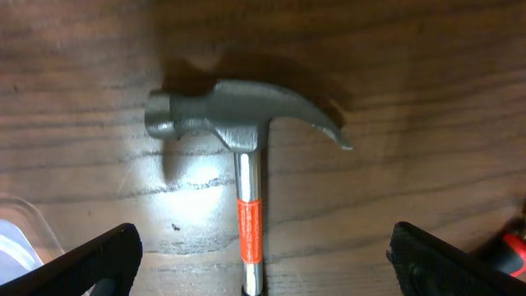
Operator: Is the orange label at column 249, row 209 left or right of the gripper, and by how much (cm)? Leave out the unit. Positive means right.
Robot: -0.4
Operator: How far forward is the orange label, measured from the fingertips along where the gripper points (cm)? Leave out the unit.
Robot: 1.1
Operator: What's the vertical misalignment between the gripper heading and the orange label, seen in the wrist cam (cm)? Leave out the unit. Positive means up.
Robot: 0.7
